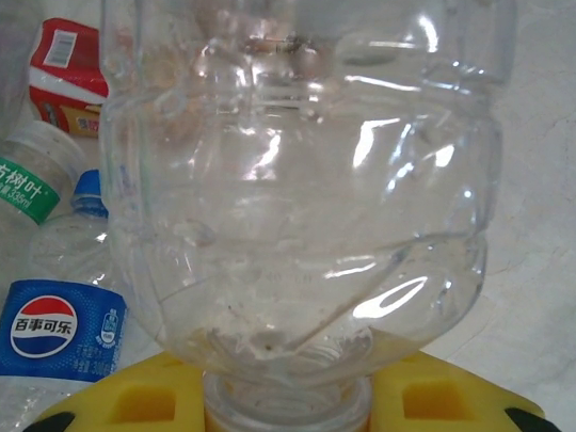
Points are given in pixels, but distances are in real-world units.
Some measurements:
> Straight-line distance, point (x=473, y=315) to point (x=527, y=209)?
10.9 centimeters
> Which is closest to the camera between point (x=566, y=169) and point (x=473, y=315)?
Point (x=473, y=315)
> Does point (x=531, y=289) lie beyond 50 centimeters of the camera? Reply YES or NO.
NO
